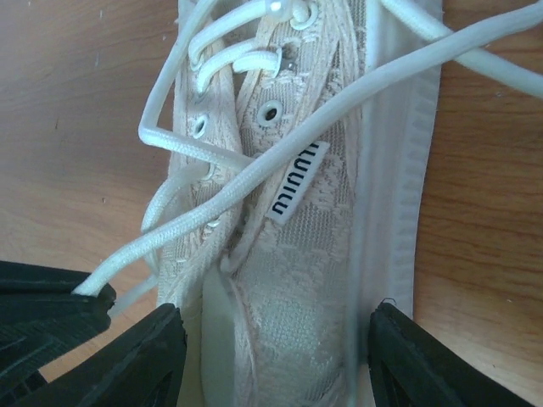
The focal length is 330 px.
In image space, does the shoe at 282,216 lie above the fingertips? yes
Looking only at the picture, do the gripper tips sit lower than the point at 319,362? no
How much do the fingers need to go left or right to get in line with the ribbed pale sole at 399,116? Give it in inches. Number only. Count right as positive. +1.4
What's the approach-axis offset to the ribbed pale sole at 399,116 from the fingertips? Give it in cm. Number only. 3.0
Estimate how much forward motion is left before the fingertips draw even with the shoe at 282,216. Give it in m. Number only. 0.007
